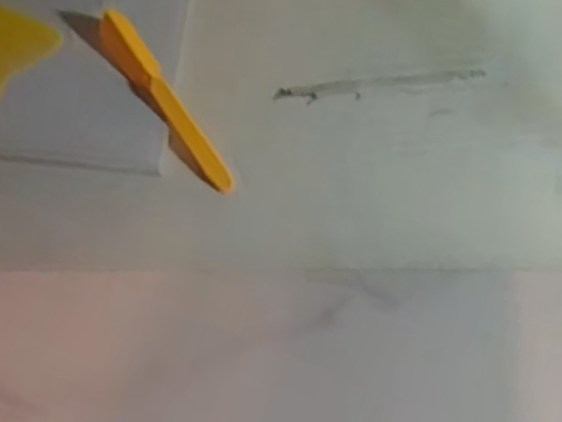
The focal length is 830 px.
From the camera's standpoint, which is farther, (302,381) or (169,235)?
(169,235)

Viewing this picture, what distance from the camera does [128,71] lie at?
472mm

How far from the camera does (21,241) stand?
439 millimetres

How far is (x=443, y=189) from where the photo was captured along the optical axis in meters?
0.458

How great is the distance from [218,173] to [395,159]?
3.90 inches

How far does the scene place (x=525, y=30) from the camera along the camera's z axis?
49.1 centimetres

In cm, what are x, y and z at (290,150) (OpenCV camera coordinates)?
(0.5, -3.4, 46.6)

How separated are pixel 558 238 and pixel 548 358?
0.079m

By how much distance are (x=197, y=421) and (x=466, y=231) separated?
0.178m

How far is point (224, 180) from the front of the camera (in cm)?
46.0

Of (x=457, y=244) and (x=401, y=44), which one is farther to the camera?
(x=401, y=44)

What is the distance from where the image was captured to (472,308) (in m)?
0.413

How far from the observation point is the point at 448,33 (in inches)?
19.44

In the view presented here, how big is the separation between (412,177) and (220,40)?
14.0cm

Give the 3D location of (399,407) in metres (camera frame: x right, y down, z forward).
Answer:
(0.053, 0.088, 0.379)

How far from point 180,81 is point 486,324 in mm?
215

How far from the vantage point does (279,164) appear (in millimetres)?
464

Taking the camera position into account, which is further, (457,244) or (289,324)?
(457,244)

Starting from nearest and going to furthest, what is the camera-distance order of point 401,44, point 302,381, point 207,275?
1. point 302,381
2. point 207,275
3. point 401,44

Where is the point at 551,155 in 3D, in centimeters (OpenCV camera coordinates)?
(15.0, -3.1, 46.6)

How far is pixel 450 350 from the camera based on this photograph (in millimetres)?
396

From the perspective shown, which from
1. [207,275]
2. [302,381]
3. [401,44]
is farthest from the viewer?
[401,44]

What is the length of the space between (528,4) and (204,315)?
0.270 metres
